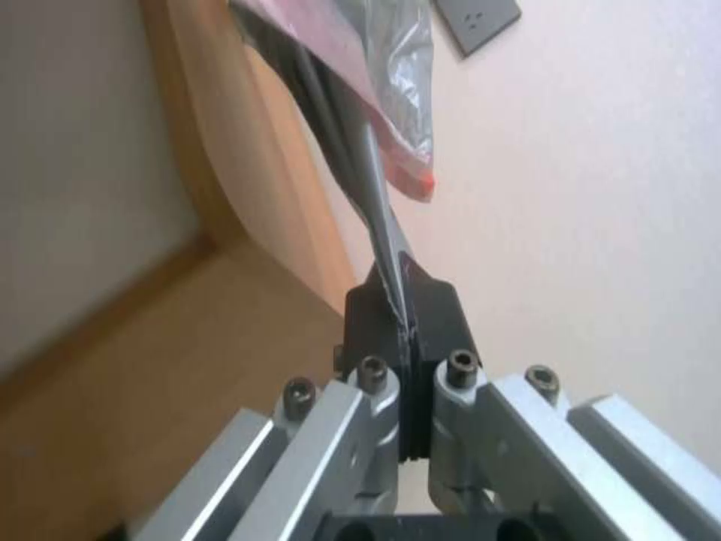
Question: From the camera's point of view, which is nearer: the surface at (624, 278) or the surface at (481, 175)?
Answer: The surface at (624, 278).

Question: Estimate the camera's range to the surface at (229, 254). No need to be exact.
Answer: 16 cm.

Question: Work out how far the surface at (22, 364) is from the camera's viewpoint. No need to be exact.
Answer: 16 cm.

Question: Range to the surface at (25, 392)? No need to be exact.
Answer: 16 cm.

